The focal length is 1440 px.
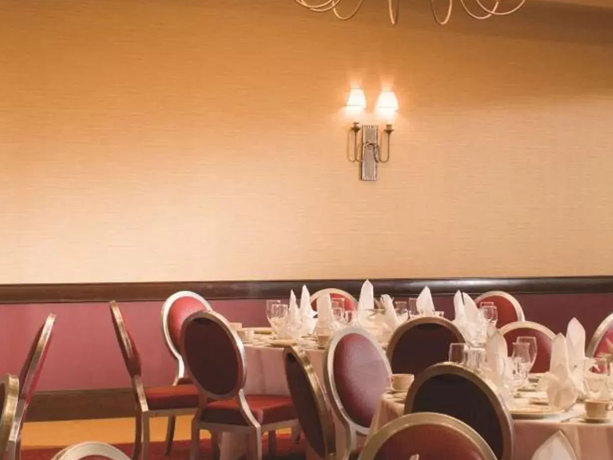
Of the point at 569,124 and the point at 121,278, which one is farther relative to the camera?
the point at 569,124

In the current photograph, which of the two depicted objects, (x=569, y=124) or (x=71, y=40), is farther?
(x=569, y=124)

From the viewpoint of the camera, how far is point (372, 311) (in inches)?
361

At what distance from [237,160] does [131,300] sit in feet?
4.51

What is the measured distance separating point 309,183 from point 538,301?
2.45 metres

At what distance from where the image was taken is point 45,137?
33.9 ft

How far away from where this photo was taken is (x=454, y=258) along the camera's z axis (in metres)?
12.1

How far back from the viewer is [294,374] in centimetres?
615

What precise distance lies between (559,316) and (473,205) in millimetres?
1289

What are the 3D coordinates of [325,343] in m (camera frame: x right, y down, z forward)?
(0.11, 0.65, 8.21)

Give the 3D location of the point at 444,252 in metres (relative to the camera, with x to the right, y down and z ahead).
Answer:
(1.16, 0.19, 12.03)

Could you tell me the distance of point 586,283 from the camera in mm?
12641

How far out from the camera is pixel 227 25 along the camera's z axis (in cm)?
1104

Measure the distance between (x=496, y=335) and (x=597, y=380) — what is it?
1.93 ft

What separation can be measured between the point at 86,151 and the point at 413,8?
313cm

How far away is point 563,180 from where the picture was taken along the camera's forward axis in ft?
41.4

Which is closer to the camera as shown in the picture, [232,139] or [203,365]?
[203,365]

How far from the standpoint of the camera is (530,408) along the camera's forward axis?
5400mm

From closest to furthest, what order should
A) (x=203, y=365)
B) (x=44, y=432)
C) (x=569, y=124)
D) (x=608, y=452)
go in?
(x=608, y=452) → (x=203, y=365) → (x=44, y=432) → (x=569, y=124)

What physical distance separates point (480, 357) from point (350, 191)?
564 cm

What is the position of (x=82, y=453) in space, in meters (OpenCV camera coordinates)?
(-0.50, 0.50, 3.21)

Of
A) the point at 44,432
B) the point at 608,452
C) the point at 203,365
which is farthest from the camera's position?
the point at 44,432

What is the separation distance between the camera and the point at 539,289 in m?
12.4
